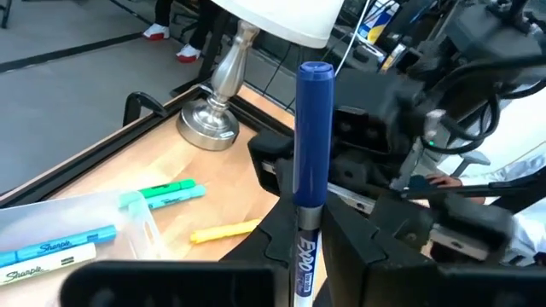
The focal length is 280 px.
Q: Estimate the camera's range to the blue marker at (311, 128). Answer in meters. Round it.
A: 0.08 m
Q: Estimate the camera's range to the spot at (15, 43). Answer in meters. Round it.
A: 1.76 m
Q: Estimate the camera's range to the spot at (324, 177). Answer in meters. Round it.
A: 0.09 m
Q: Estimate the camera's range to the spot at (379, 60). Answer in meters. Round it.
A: 1.22 m
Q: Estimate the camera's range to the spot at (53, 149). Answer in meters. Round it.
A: 1.37 m
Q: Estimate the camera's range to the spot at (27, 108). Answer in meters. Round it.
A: 1.47 m
